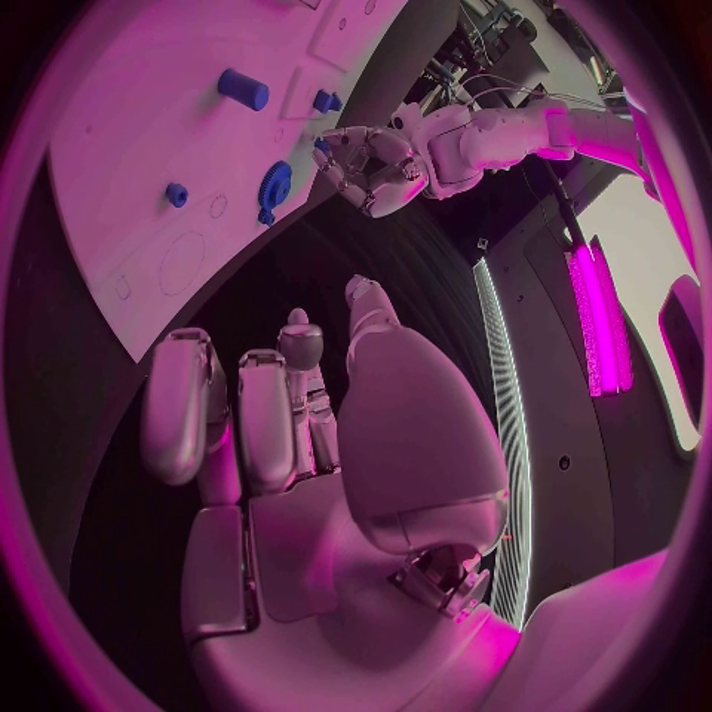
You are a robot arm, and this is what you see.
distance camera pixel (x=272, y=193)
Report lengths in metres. 0.224 metres
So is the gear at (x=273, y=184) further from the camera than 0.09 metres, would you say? yes
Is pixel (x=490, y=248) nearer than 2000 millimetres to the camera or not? no
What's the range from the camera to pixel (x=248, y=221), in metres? 0.234 metres
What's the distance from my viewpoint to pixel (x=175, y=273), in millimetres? 153 millimetres
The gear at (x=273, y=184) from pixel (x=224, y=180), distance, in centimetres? 8.3 centimetres
